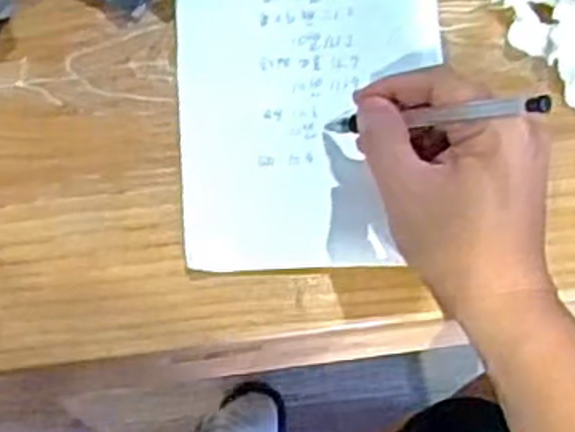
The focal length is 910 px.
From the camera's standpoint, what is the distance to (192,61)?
521mm

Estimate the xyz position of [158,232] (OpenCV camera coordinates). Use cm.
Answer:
(-6.9, 0.9, 48.5)

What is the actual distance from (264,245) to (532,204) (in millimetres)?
137

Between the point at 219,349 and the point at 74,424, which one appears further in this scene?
the point at 74,424

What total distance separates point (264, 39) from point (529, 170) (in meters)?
0.172

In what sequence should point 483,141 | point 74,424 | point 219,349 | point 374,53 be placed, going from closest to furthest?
1. point 483,141
2. point 219,349
3. point 374,53
4. point 74,424

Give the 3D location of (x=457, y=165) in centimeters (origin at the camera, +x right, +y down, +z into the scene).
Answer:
(7.8, -2.2, 44.1)

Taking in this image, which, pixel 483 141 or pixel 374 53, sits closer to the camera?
pixel 483 141

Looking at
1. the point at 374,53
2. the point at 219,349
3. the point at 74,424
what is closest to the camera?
the point at 219,349

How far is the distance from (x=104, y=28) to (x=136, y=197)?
105 mm

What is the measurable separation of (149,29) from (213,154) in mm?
84

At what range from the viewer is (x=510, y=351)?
1.385 feet

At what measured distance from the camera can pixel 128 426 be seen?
3.806 feet

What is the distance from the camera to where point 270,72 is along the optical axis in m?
0.528

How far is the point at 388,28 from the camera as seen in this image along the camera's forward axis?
54.6 centimetres

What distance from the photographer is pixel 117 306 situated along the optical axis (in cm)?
46.9

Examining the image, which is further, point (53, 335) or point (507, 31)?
point (507, 31)

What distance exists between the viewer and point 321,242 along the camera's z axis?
496mm

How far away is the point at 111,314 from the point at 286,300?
3.68 inches

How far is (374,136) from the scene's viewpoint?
0.452m

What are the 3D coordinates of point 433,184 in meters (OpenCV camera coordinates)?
(0.068, -0.014, 0.443)

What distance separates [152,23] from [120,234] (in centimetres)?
12.8

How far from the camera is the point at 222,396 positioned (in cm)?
117.8
